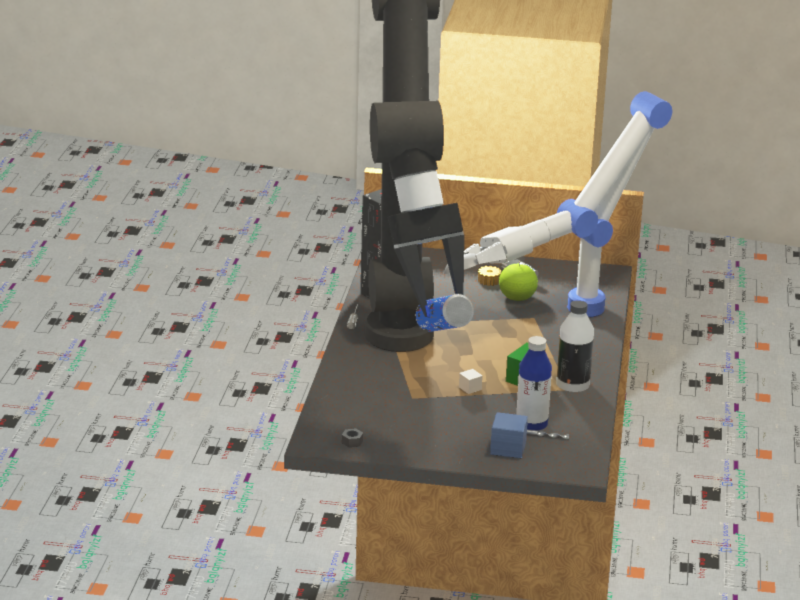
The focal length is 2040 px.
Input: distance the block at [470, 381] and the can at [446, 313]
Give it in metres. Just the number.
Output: 0.40
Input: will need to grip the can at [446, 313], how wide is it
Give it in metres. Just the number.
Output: 0.05
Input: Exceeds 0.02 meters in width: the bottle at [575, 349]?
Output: yes
